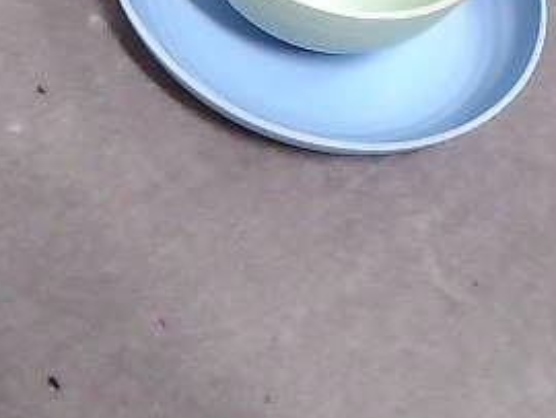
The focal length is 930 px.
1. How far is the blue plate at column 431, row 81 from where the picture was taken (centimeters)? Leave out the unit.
41.8
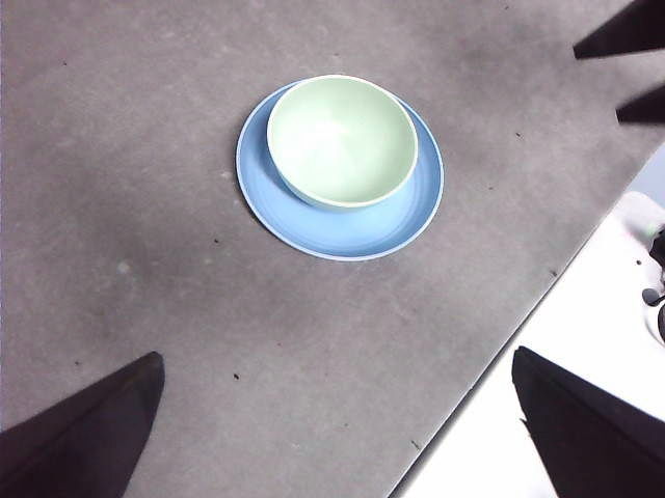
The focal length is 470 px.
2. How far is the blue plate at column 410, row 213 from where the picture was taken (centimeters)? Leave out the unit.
46.4
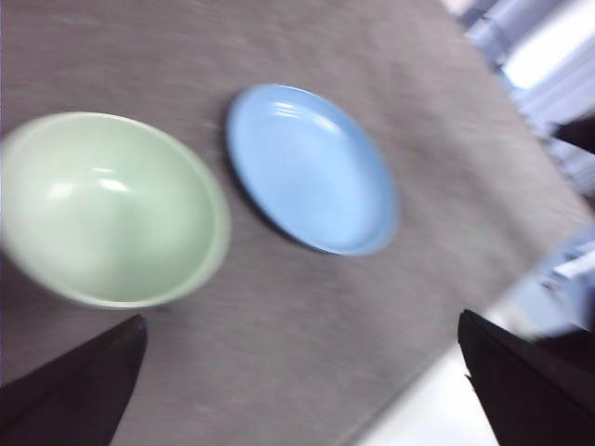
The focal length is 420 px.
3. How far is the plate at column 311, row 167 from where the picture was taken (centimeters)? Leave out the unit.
46.0
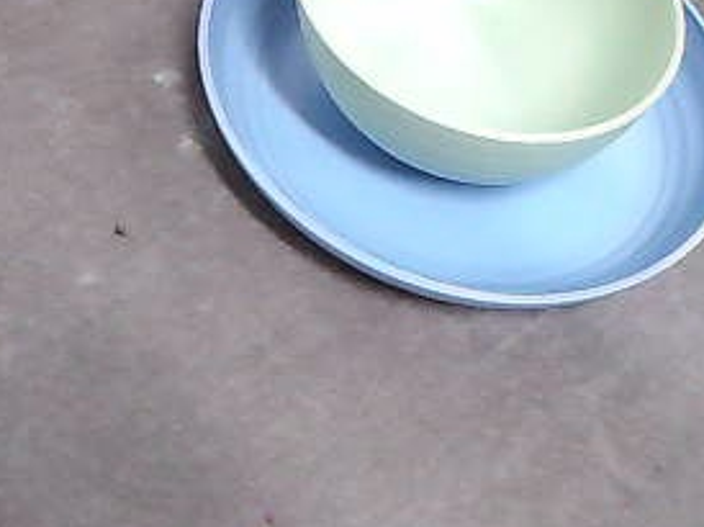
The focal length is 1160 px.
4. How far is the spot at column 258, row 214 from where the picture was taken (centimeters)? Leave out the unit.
40.3
